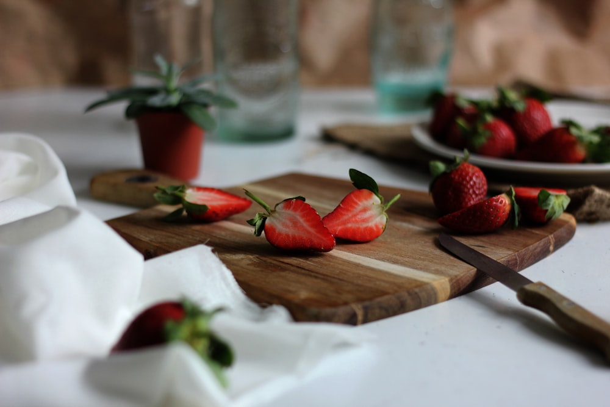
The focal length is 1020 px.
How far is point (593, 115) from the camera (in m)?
0.86
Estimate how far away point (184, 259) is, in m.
0.52
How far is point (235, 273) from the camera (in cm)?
52.0
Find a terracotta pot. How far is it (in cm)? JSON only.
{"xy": [171, 144], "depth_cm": 71.4}
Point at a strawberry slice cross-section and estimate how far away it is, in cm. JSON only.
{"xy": [200, 203], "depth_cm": 58.5}
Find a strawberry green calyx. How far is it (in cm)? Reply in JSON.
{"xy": [202, 338], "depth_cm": 40.7}
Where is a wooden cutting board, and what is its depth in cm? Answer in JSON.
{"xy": [349, 265], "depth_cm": 52.8}
